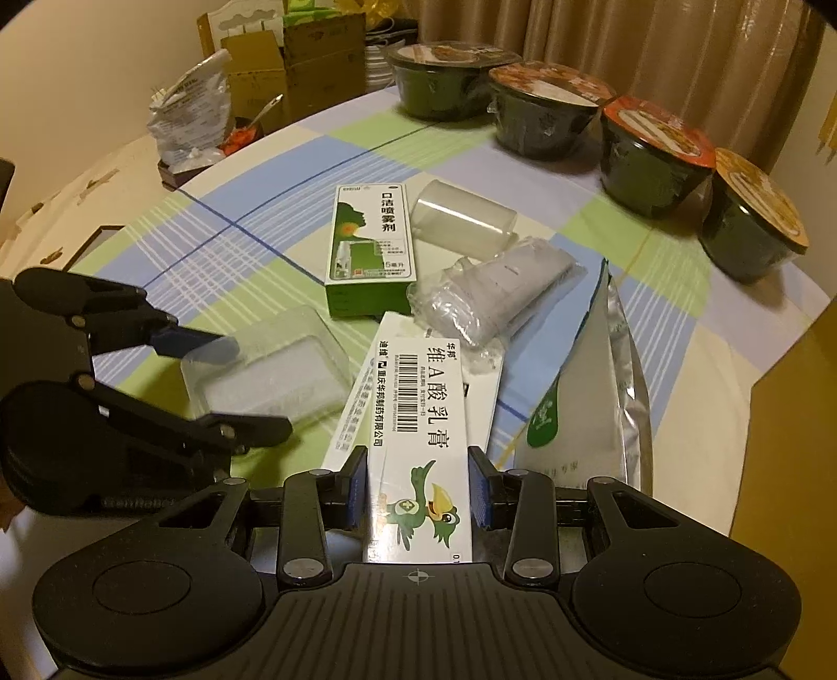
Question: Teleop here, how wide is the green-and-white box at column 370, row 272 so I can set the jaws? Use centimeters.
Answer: about 5 cm

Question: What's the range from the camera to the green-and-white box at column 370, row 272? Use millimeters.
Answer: about 231 mm

